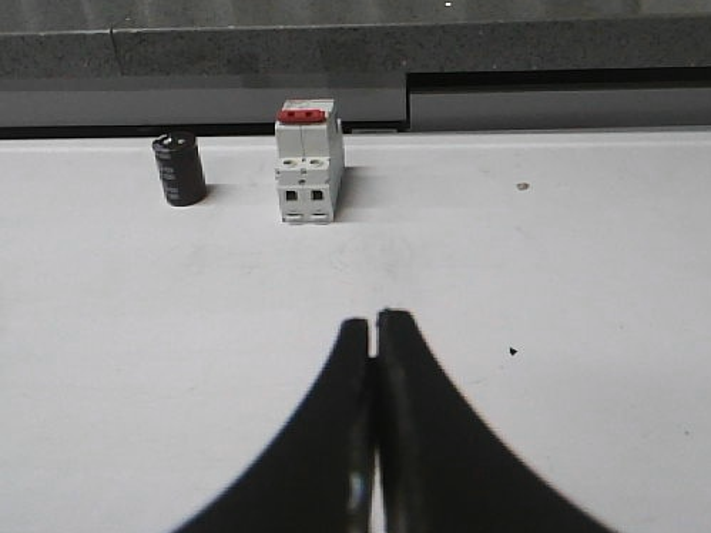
Prompt: Can the hand, opened 40 mm, get around the small dark cylinder seen at x=174, y=150?
A. No B. Yes
Response: B

Prompt: Give the true size of the small dark cylinder seen at x=174, y=150 along its longest axis.
A. 160 mm B. 30 mm C. 52 mm D. 91 mm
Response: C

